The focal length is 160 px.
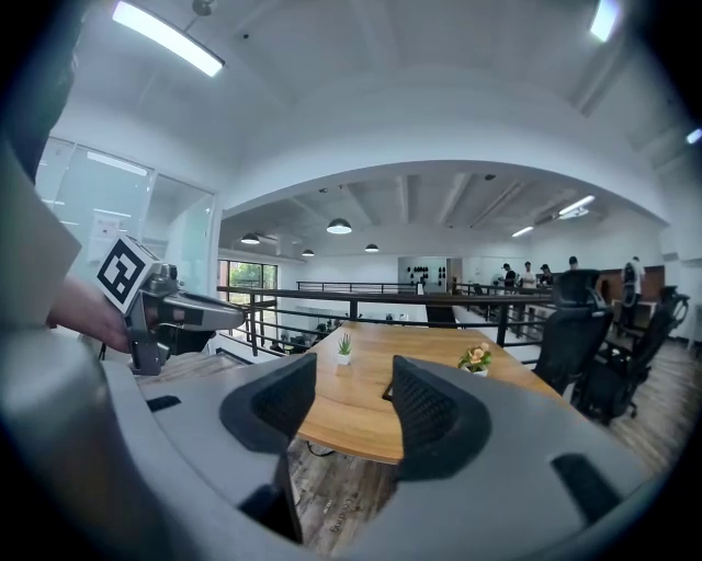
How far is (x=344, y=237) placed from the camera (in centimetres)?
631.5

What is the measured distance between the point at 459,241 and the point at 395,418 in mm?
6330

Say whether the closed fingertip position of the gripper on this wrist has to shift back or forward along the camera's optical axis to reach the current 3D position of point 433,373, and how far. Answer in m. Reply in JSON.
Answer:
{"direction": "back", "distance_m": 0.040}

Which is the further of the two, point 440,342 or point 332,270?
point 332,270

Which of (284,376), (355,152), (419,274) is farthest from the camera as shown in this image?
(419,274)

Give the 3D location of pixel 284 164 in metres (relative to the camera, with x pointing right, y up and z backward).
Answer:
(-0.822, 1.323, -1.666)

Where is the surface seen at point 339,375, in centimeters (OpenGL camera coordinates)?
(-5.2, -35.9, -54.7)

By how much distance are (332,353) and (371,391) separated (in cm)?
30.8

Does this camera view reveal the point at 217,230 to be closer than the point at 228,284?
Yes

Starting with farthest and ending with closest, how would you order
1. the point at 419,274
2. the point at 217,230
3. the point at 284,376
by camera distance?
the point at 419,274 → the point at 217,230 → the point at 284,376

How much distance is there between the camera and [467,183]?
304.9 cm

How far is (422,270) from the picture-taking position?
20.330 feet

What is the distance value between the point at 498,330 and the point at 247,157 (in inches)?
144.61

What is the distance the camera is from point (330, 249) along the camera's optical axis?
6414 mm

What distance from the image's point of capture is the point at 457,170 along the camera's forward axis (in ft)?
3.97

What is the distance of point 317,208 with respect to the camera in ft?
15.04

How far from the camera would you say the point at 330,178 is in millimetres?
1491

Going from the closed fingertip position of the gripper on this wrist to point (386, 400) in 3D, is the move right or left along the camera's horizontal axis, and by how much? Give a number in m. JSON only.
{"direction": "right", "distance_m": 0.102}

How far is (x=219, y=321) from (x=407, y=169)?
5.488 feet

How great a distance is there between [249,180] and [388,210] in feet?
13.37

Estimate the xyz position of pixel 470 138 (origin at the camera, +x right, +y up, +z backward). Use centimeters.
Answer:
(105.0, 124.9, -105.1)

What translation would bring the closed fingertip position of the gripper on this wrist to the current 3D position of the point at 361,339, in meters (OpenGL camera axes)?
(0.050, -0.310, -0.811)

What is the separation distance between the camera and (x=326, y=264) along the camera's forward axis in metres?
6.62

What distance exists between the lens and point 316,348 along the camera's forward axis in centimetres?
76.4

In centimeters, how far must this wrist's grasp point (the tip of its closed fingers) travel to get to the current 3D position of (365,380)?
51.6

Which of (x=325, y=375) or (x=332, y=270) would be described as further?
(x=332, y=270)

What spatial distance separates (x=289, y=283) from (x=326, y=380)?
6869mm
